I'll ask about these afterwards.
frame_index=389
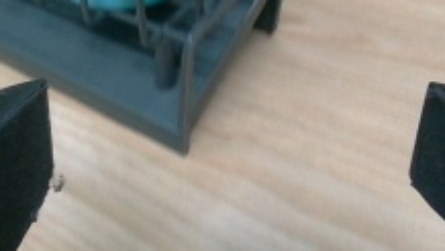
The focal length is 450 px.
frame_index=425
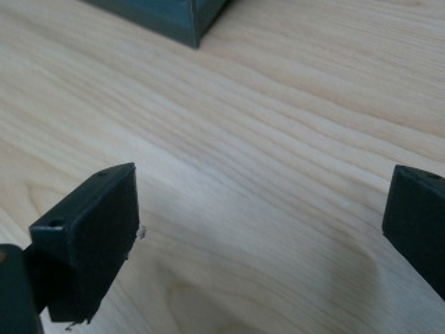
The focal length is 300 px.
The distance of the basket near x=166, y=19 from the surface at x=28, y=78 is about 3.3 inches.
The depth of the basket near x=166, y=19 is 6.8 inches.
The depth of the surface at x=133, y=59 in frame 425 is 6.8 inches.
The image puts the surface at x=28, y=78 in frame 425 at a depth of 6.6 inches.
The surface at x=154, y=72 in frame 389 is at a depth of 7.4 inches.
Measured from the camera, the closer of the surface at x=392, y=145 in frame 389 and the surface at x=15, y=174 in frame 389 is the surface at x=15, y=174 in frame 389.
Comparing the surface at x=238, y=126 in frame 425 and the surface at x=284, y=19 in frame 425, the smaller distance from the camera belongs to the surface at x=238, y=126 in frame 425.
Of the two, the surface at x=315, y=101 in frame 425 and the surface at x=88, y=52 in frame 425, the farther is the surface at x=88, y=52 in frame 425.
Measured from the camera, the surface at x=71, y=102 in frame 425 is 6.2 inches away.
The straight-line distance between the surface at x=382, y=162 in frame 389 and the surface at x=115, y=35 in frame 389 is 5.0 inches.
